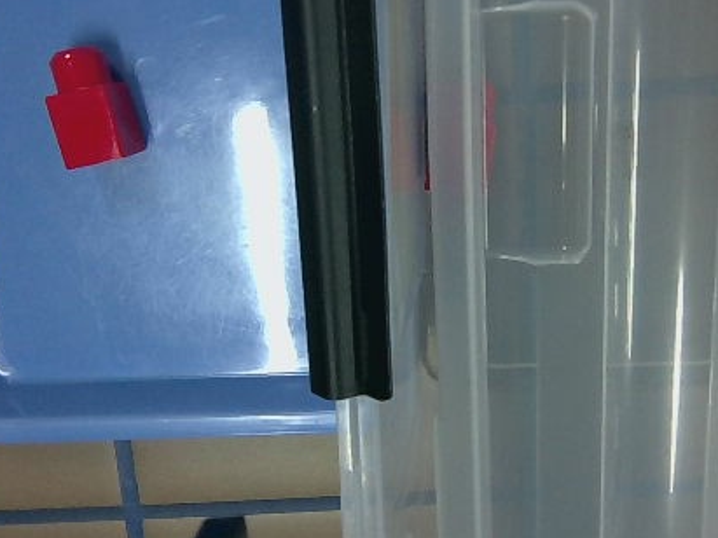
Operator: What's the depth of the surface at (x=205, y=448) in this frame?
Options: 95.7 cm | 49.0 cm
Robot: 49.0 cm
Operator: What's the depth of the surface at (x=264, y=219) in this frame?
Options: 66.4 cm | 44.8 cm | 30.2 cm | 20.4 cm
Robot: 44.8 cm
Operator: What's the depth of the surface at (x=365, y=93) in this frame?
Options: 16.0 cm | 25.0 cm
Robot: 25.0 cm
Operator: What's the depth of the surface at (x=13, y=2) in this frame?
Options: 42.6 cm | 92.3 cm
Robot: 42.6 cm
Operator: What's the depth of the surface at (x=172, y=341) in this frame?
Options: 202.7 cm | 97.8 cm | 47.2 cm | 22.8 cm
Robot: 47.2 cm
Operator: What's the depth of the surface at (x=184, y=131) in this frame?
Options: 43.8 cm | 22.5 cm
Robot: 43.8 cm
